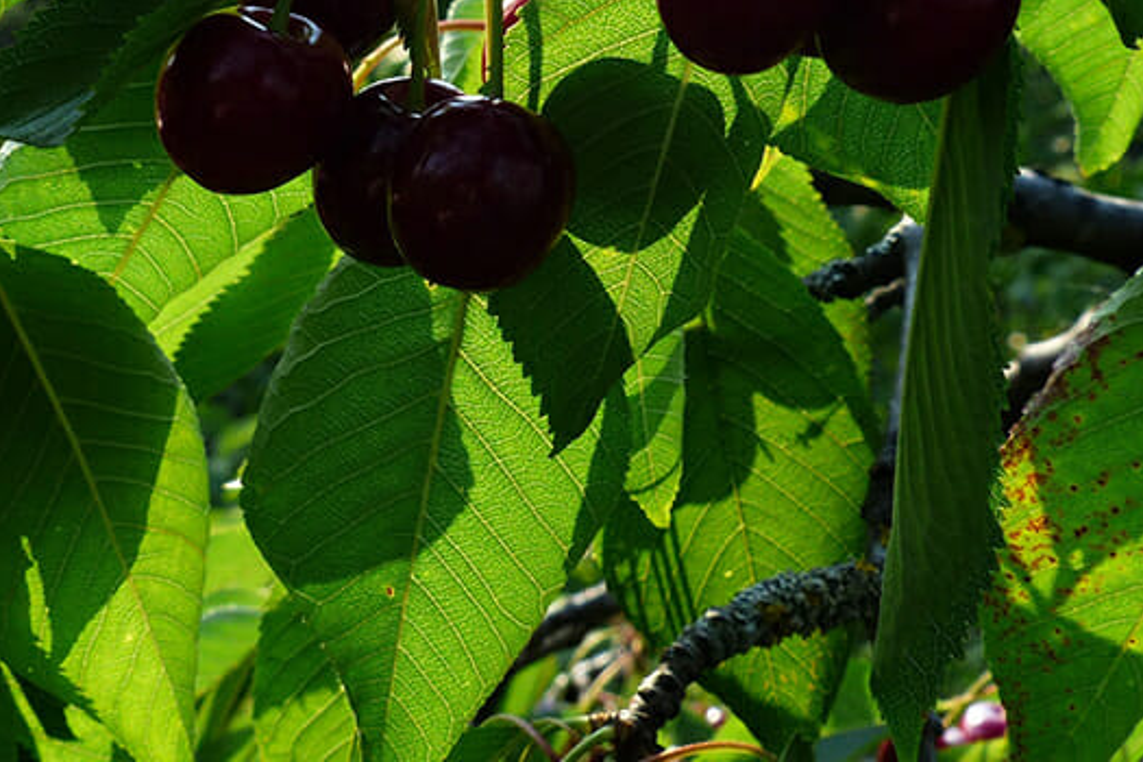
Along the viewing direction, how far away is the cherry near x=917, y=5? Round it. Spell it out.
thirty-three centimetres
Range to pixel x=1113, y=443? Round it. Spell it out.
forty-four centimetres
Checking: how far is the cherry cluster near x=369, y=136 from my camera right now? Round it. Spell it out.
thirty-seven centimetres
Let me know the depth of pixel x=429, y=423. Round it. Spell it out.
forty centimetres
